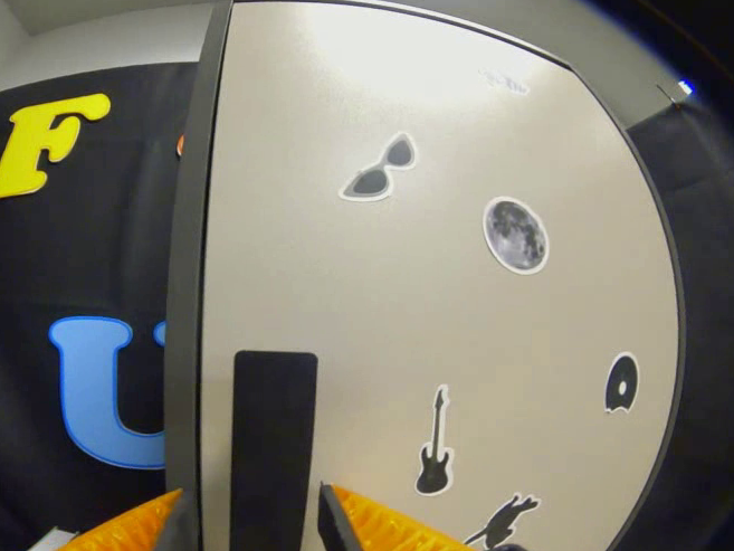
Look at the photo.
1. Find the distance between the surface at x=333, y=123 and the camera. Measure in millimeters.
182 millimeters
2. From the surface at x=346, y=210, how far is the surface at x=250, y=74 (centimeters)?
12.1 centimeters
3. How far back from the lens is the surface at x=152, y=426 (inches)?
18.8 inches
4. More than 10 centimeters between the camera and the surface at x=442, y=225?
yes
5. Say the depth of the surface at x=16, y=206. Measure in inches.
17.4 inches
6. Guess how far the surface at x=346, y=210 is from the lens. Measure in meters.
0.170 meters
